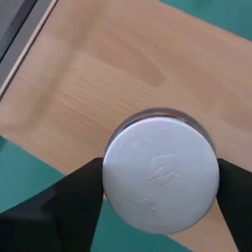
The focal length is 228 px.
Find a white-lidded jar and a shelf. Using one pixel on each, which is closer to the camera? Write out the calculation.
White-lidded jar: pixel (161, 183), depth ≈ 9.4 cm
Shelf: pixel (248, 112), depth ≈ 20.5 cm
Comparison: 9.4 < 20.5
Closer to the camera: white-lidded jar
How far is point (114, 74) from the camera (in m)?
0.222
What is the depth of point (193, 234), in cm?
19.8
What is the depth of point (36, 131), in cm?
22.4
